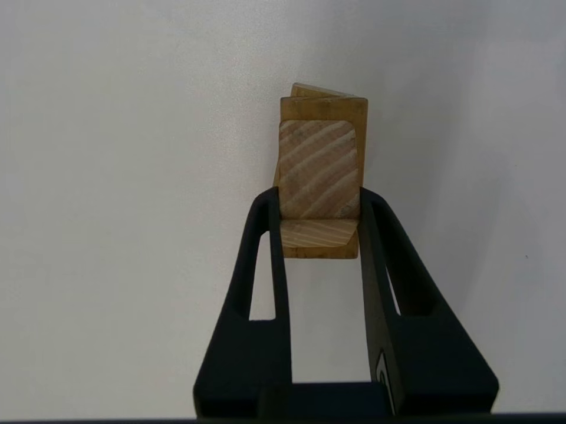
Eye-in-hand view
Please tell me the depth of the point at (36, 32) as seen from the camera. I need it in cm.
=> 16.6 cm.
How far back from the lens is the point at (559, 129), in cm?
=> 16.3 cm.
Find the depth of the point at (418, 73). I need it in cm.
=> 16.0 cm.
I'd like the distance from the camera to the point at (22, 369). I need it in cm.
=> 23.9 cm.
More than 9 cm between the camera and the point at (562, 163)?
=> Yep.
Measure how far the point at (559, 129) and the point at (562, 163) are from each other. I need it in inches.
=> 0.6 in.
